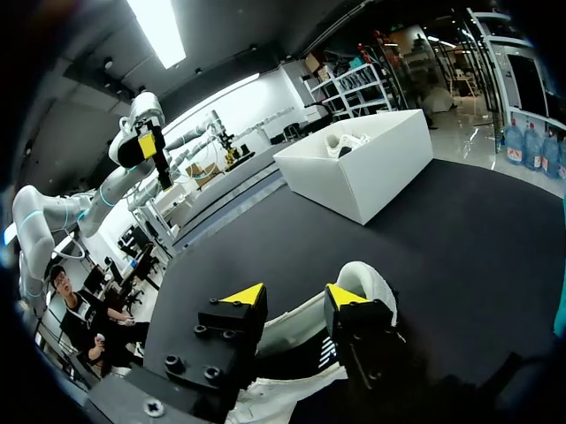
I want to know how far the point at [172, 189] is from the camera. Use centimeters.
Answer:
374.1 cm
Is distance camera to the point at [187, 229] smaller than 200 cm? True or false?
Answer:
True
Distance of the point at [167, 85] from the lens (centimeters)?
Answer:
260.5 cm
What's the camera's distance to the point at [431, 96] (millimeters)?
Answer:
2921 mm
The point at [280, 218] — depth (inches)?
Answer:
20.9 in
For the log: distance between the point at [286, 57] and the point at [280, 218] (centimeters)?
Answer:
517.8 cm
